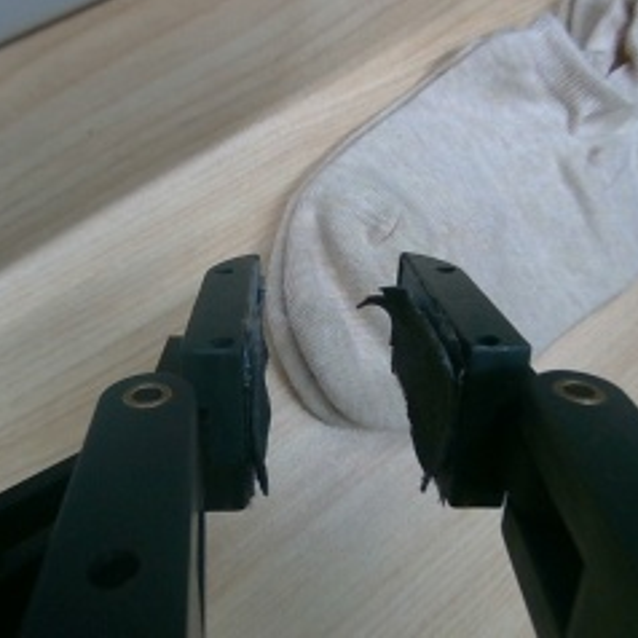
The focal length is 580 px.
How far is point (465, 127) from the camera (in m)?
0.169
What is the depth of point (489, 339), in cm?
8.1
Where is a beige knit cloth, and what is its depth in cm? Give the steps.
Pixel: (532, 172)
Opposite edges: (418, 88), (585, 311)
Size in the image = √((585 - 418)² + (311 - 88)²) = 279 px
True size ≈ 8.3 cm
Distance = focal length × true size / size in the image = 580 × 8.3 / 279 = 17.3 cm
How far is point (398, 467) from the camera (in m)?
0.155
